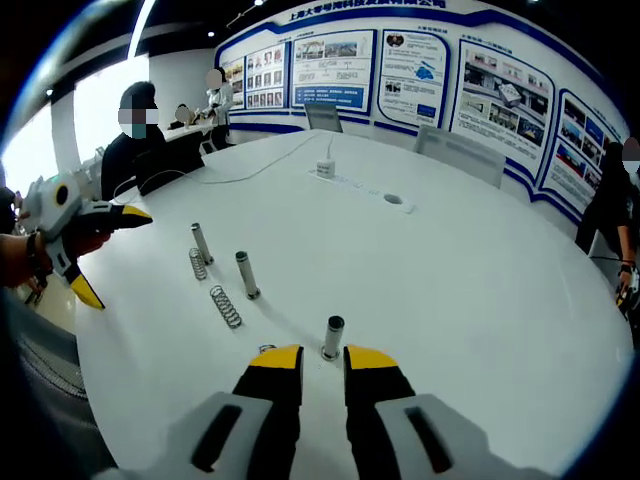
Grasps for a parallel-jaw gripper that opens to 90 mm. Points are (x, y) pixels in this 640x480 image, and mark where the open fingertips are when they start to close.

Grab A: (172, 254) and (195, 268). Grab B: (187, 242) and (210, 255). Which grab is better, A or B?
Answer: B

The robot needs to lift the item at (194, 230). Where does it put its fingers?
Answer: [[190, 241], [213, 253]]

